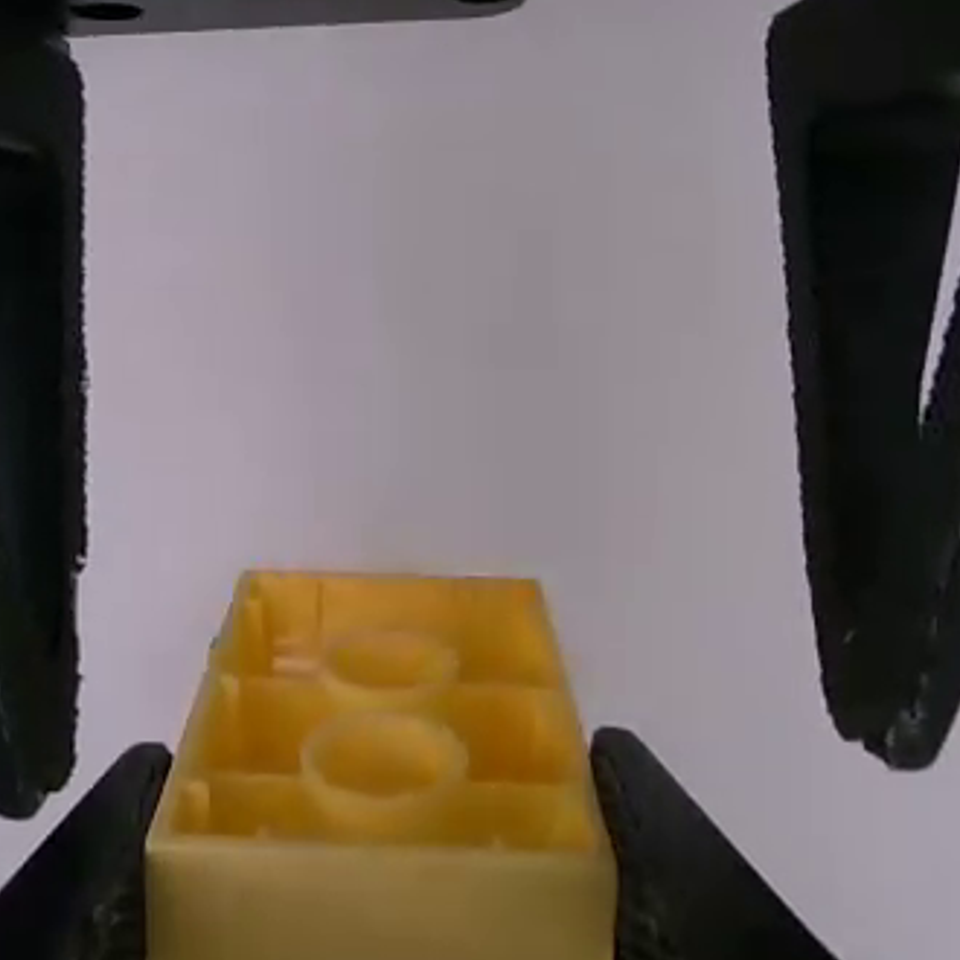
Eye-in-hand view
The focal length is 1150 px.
Is the gap between the fingertips and the yellow block at <379, 952> smaller than 2 in?
[1] Yes
[2] No
Answer: [1] Yes
